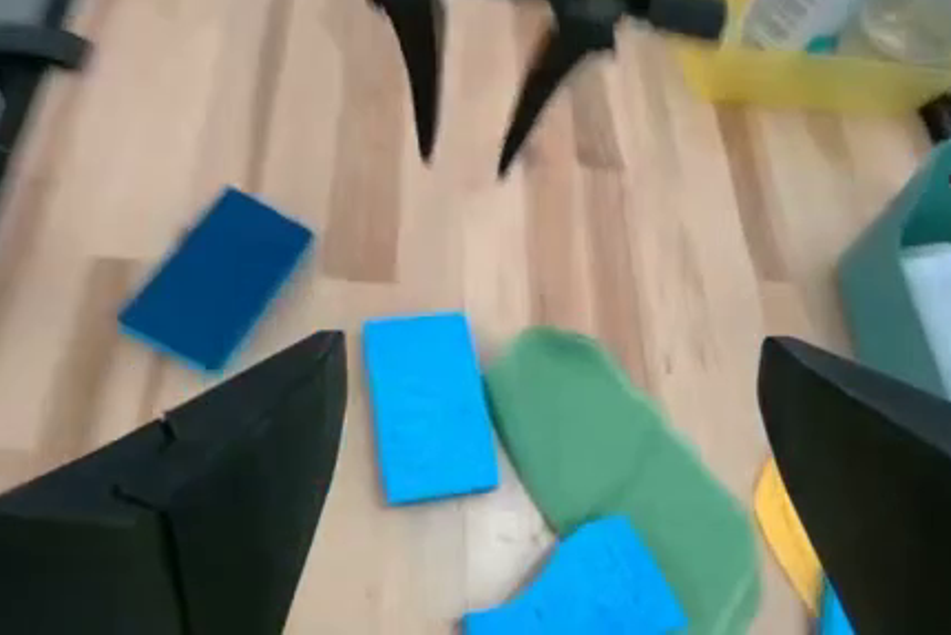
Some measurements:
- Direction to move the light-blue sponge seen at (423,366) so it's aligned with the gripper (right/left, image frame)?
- Right
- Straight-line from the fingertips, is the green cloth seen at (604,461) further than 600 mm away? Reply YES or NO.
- NO
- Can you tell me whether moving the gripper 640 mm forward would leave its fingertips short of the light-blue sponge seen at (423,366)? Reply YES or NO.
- NO
